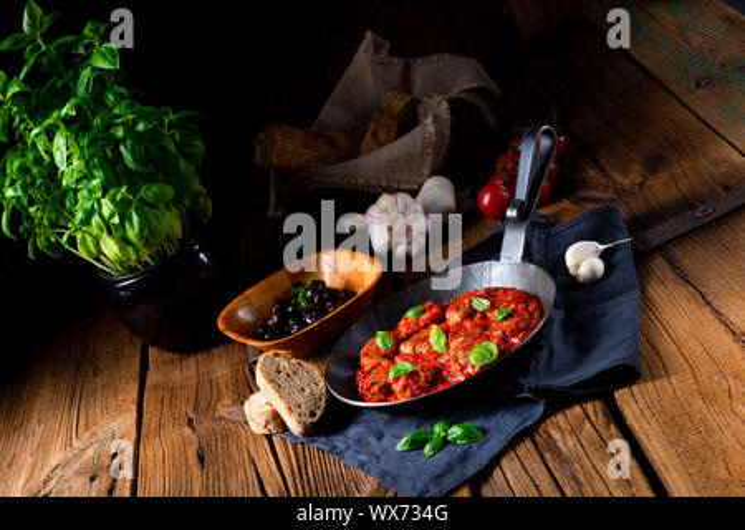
For this image, determine the depth of the dark ceramic pot. Answer in mm. Format: JSON
=> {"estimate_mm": 1133}
Would the metal skillet be more than 700 mm from the camera in this shot? Format: JSON
=> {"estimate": true}
Report the depth value at the brown ceramic bowl. Answer in mm. Format: JSON
=> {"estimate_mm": 1180}
what depth is the burlap cloth at
Answer in mm. Format: JSON
=> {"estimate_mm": 1476}
Estimate how far from the lens the dark grey napkin is. Answer in mm. Format: JSON
=> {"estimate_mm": 970}
What distance separates the dark grey napkin seen at (x=527, y=381) from the brown ceramic bowl seen at (x=282, y=289) (mm)? Format: JSON
=> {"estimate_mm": 329}
When you look at this photo, can you tell me which of the two, pixel (x=224, y=77) or pixel (x=631, y=300), is positioned farther away from the camera that took it? Format: JSON
=> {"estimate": "pixel (x=224, y=77)"}
